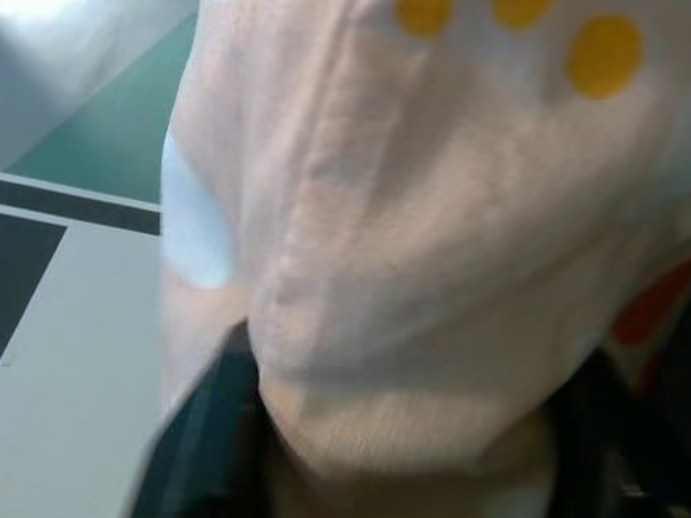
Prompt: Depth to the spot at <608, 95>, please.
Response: Approximately 0.058 m

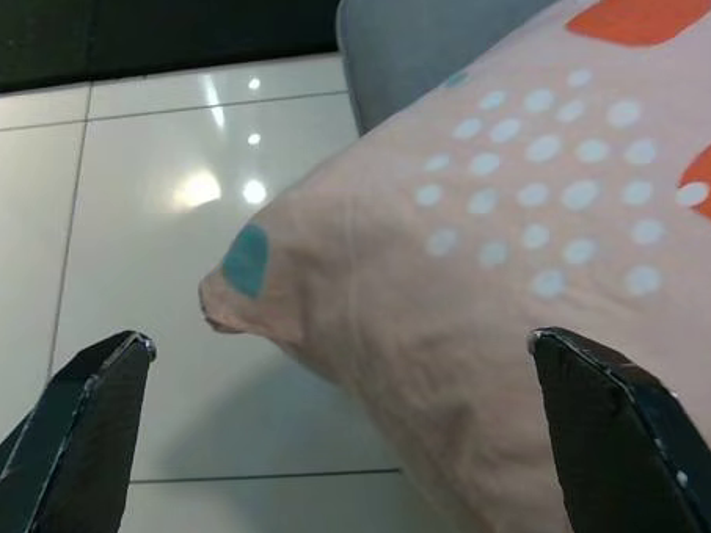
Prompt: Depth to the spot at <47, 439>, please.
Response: Approximately 0.075 m

